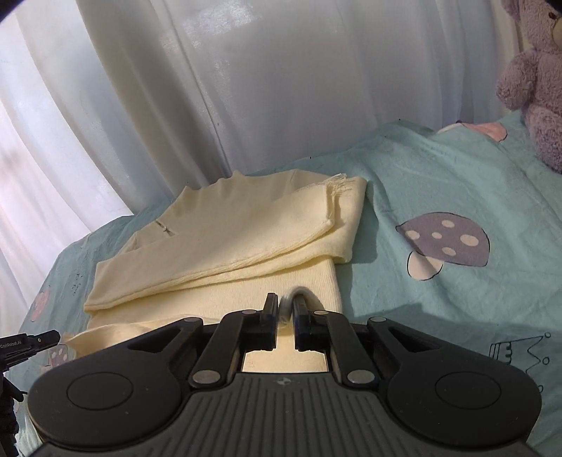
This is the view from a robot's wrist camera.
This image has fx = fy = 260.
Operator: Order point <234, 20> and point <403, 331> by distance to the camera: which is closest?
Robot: point <403, 331>
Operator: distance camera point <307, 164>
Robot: 411 millimeters
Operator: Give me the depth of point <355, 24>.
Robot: 354 millimeters
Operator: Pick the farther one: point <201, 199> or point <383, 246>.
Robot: point <201, 199>
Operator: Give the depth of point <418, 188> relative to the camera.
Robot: 283 millimeters
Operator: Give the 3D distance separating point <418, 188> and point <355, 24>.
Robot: 350 millimeters
